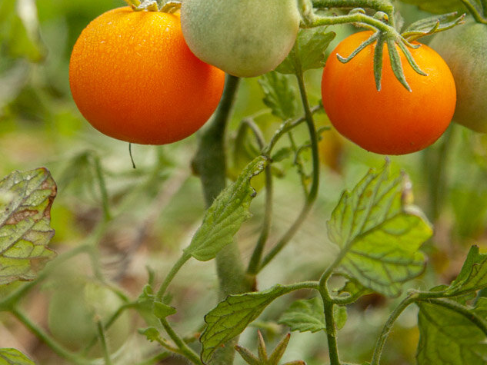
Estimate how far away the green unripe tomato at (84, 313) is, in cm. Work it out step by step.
Endpoints: (47, 318), (128, 318)
Physical size ≈ 2.8 cm
Size in the image = 128 − 47 = 81 px
Focal length ≈ 2180 px
Depth = focal length × physical size ÷ size in the image = 2180 × 2.8 ÷ 81 = 75.4 cm
